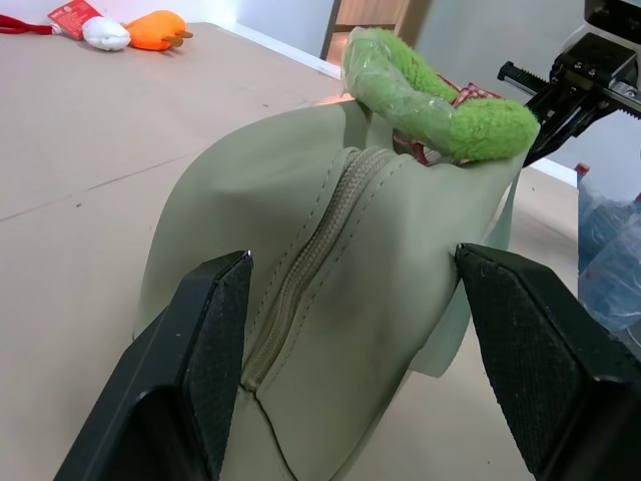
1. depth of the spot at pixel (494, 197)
13.4 centimeters
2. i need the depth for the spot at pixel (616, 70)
25.0 centimeters
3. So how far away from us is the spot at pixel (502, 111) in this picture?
13.4 centimeters
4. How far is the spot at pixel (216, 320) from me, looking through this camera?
7.2 centimeters
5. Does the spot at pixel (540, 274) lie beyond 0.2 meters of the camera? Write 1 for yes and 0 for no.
0
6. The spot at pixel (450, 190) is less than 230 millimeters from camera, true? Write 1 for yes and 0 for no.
1
